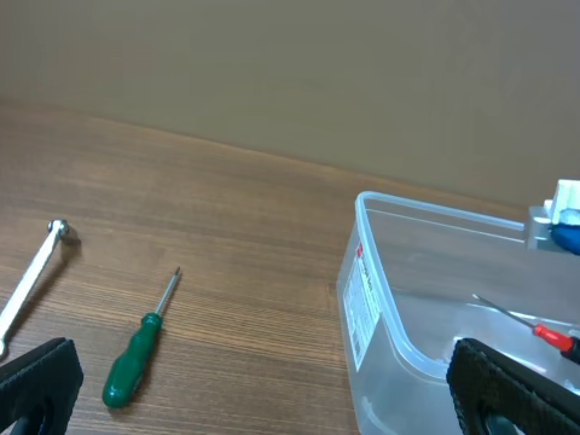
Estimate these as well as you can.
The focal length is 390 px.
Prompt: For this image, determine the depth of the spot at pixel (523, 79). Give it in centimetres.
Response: 55.9

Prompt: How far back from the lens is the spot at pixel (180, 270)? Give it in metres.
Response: 0.351

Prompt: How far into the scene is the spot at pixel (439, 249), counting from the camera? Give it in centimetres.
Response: 37.1

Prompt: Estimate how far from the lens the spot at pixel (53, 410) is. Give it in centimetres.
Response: 8.2

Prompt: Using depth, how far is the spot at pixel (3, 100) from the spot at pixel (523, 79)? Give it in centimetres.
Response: 75.0

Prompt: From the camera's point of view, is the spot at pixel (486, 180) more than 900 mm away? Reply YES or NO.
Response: NO.

